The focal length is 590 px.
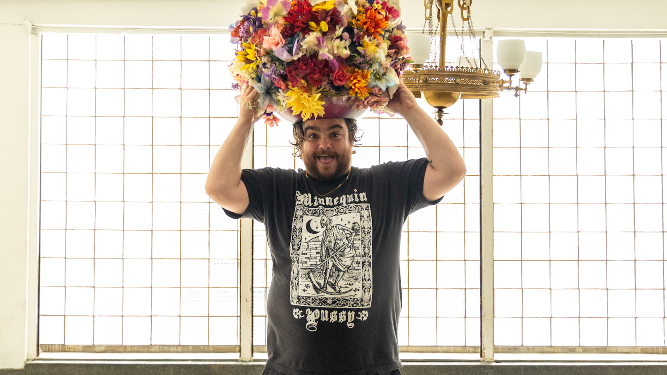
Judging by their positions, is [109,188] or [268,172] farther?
[109,188]

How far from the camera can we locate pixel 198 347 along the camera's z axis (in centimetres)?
432

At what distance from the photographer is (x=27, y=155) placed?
400cm

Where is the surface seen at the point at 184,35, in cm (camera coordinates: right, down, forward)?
(-106, -108, 411)

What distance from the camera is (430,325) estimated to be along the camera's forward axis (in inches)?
174

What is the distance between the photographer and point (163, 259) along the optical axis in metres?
4.28

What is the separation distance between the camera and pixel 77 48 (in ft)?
13.8

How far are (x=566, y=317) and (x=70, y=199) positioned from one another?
3750 mm

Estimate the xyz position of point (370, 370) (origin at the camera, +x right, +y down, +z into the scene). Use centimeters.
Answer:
(10, 50, 164)

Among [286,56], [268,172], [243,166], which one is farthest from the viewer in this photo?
[243,166]

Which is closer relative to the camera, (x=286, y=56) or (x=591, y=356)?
(x=286, y=56)

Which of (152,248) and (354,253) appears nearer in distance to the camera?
(354,253)

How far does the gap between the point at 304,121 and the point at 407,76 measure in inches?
23.8

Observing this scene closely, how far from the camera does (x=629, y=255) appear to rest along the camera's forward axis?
4.46 meters

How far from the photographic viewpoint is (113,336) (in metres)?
4.30

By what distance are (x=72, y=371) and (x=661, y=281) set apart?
4294 millimetres

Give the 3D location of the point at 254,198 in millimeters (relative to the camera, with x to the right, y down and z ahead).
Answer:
(-239, 32, 1785)

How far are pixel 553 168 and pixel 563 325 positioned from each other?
3.81 feet

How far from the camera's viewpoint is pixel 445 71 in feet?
6.99

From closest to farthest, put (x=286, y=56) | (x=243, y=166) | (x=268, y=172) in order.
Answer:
1. (x=286, y=56)
2. (x=268, y=172)
3. (x=243, y=166)

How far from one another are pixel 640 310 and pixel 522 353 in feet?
3.04

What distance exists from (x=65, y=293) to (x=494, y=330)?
3.12m

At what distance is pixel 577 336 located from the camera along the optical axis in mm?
4470
